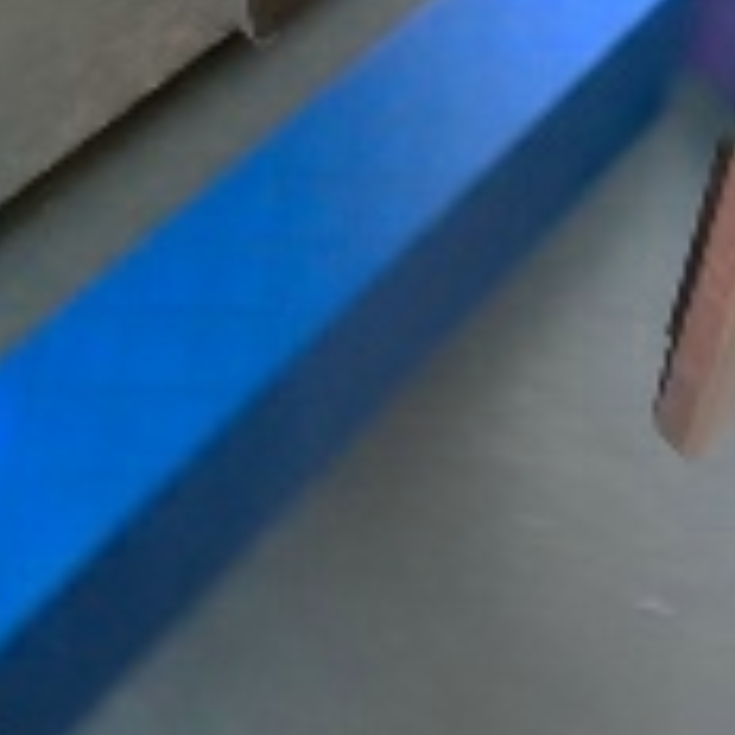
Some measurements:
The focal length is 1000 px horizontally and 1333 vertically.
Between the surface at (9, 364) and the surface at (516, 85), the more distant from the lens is the surface at (516, 85).
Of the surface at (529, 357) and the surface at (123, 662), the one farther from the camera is the surface at (529, 357).
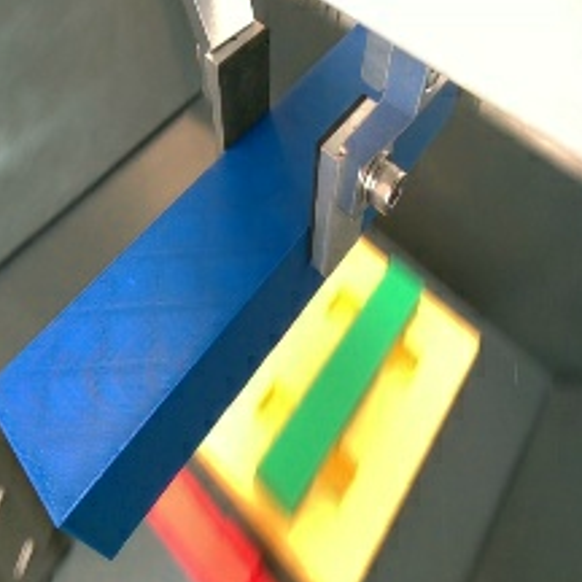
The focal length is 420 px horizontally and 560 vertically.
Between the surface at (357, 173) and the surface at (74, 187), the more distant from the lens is the surface at (74, 187).
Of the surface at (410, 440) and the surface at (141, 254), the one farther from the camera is the surface at (410, 440).
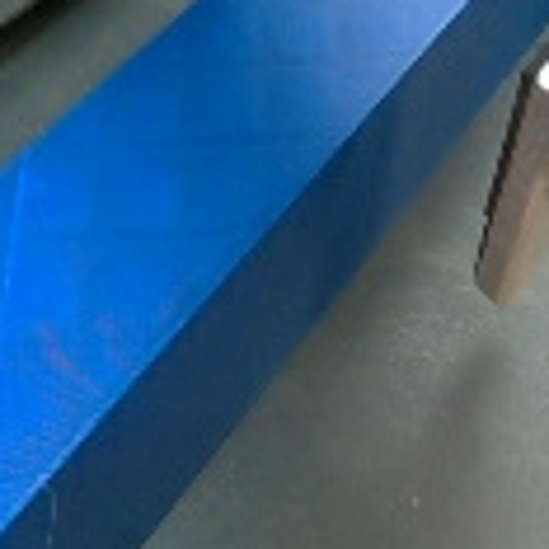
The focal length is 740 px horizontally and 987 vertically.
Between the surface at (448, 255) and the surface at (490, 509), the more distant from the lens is the surface at (448, 255).
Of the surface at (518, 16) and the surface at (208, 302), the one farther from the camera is the surface at (518, 16).
